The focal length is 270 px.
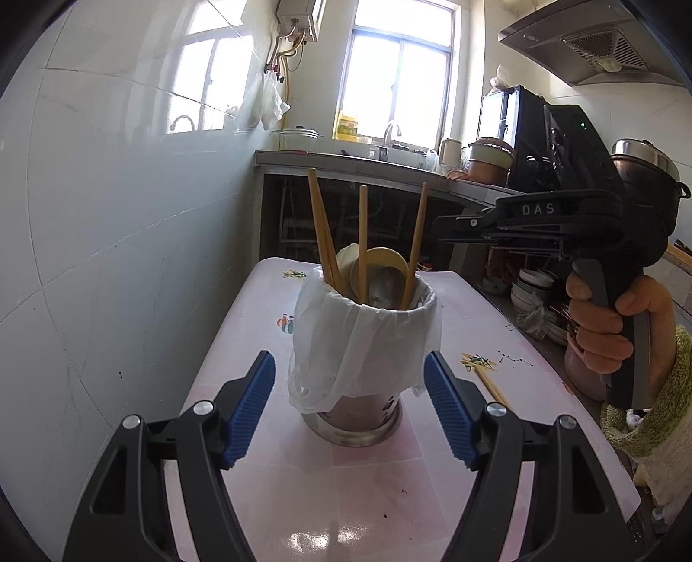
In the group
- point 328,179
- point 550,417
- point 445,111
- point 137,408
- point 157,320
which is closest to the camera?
point 550,417

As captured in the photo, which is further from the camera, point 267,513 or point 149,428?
point 267,513

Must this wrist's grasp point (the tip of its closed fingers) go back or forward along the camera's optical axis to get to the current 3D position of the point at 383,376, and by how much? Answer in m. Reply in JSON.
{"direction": "forward", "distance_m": 0.060}

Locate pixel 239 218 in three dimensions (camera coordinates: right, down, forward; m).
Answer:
(-0.458, -0.310, 1.048)

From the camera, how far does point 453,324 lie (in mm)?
503

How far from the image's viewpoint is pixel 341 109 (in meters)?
1.52

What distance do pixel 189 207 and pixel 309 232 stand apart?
1.16m

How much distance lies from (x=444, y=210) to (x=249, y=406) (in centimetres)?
157.7

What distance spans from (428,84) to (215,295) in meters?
1.97

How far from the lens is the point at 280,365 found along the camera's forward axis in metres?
0.34

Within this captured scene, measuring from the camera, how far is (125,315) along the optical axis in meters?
0.39

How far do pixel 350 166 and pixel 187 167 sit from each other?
76.7 cm

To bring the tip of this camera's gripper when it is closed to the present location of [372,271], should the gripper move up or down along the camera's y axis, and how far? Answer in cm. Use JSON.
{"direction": "up", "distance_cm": 5.3}

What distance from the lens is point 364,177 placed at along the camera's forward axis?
1.16 meters

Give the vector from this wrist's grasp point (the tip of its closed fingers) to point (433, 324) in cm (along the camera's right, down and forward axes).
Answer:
(7.1, -0.8, 7.8)

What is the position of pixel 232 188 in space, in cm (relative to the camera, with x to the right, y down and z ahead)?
(-43.3, -39.2, 89.8)

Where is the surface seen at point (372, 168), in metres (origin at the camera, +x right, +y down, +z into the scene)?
(0.118, -0.565, 1.131)

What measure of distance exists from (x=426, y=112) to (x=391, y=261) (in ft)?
6.30

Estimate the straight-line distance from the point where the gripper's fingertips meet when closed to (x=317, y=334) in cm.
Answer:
6.6

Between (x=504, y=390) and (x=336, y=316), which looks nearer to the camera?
(x=336, y=316)

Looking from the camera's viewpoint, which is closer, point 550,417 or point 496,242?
point 496,242

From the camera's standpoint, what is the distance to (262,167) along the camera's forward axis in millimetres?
1124

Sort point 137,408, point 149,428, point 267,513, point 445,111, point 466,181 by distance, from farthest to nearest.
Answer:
point 445,111
point 466,181
point 137,408
point 267,513
point 149,428

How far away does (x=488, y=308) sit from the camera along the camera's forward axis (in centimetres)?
58.9

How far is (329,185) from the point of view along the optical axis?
126.4 cm

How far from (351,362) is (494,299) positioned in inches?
36.80

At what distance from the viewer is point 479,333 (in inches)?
18.84
